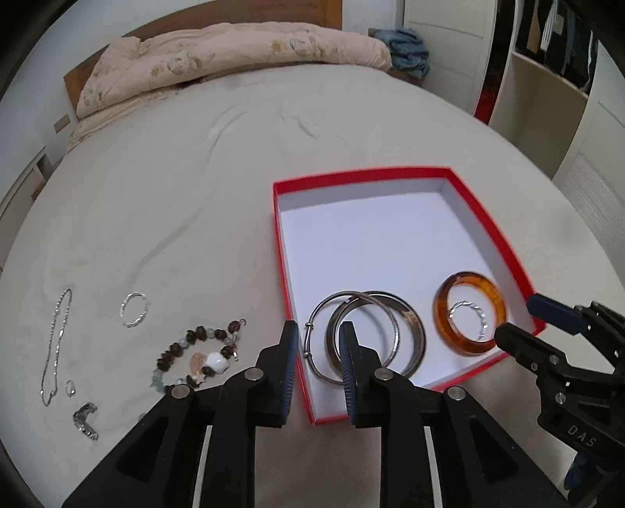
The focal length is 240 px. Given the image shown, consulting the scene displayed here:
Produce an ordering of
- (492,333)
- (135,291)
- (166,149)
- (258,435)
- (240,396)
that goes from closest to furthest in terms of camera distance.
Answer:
(240,396), (258,435), (492,333), (135,291), (166,149)

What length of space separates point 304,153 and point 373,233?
0.576 ft

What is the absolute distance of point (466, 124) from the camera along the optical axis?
1.489 feet

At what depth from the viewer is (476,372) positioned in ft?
0.438

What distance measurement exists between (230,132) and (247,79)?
0.574m

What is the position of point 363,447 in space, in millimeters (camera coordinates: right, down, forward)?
(32, 124, 128)

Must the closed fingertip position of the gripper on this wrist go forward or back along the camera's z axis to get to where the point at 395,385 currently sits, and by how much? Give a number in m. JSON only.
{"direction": "back", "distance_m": 0.059}

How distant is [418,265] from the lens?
0.672 ft

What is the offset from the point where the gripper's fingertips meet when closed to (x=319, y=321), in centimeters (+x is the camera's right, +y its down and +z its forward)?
(0.2, 0.7, 4.8)

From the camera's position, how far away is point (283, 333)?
0.105 metres

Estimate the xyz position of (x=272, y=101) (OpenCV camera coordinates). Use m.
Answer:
(-0.108, -0.396, 0.477)

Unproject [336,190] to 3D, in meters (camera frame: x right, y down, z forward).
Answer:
(0.020, -0.077, 0.237)

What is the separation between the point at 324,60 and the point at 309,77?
35.5 centimetres

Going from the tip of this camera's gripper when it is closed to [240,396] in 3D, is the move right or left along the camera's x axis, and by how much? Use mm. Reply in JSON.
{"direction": "left", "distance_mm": 24}

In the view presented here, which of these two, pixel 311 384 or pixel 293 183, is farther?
pixel 293 183

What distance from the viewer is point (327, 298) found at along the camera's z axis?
18.3 centimetres

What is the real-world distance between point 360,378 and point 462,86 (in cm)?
158.7

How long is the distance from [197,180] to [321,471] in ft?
1.165

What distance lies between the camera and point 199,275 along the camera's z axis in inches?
8.12

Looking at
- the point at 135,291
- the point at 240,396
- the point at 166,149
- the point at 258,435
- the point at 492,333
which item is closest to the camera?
the point at 240,396

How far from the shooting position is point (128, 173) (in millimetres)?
334

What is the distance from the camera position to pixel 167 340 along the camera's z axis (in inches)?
6.69

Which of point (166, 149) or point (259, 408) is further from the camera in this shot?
point (166, 149)

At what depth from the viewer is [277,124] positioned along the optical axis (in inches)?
15.20

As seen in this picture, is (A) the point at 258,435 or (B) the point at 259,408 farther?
(A) the point at 258,435

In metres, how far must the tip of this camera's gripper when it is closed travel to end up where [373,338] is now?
0.062

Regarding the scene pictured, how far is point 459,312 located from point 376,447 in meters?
0.128
